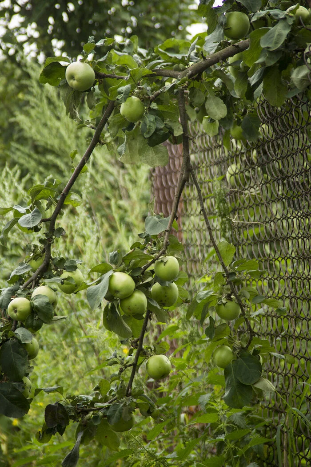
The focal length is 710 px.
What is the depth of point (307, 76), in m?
1.425
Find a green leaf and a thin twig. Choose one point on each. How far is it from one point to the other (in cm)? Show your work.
Green leaf: at (236, 389), depth ≈ 153.9 cm
Thin twig: at (65, 192), depth ≈ 170.3 cm
Difference in the image plane ≈ 58.6 cm
Depth difference = 170.3 − 153.9 = 16.4 cm
Total distance = √(difference in the image plane² + depth difference²) = √(58.6² + 16.4²) = 60.9 cm
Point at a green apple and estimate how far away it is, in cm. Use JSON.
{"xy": [79, 75], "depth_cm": 158.1}
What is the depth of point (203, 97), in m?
1.746
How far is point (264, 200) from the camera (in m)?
1.805
